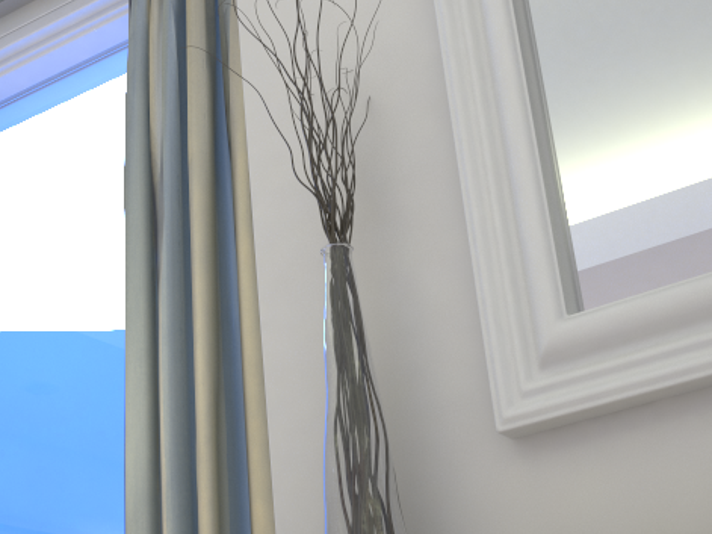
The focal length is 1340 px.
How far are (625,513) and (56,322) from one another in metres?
1.30

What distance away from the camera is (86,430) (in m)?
2.04

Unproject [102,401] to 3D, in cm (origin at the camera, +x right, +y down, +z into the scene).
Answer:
(-39, 20, 204)

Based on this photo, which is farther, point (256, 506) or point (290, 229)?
point (256, 506)

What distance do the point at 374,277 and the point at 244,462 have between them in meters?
0.53

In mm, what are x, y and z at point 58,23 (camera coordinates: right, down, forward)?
(-496, -406, 2242)

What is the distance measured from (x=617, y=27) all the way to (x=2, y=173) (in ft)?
4.70

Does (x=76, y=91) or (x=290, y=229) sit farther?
(x=76, y=91)

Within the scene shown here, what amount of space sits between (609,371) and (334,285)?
0.86 feet

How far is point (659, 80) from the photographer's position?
44.9 inches

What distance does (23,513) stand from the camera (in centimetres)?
206

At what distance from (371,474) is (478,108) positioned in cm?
35

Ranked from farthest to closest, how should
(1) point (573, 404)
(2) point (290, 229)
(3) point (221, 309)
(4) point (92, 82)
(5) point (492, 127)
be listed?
(4) point (92, 82)
(3) point (221, 309)
(2) point (290, 229)
(5) point (492, 127)
(1) point (573, 404)

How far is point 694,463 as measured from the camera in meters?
1.03

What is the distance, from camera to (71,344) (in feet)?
6.94

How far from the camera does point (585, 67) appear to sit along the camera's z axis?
1186mm

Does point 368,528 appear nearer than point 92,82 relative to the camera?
Yes

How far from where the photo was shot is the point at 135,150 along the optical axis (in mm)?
1934

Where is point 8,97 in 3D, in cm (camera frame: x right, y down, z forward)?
(-62, -30, 239)

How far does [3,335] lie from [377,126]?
1110mm

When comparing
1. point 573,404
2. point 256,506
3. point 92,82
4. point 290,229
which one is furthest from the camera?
point 92,82

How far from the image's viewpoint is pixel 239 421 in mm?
1728

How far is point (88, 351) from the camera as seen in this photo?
2.09m
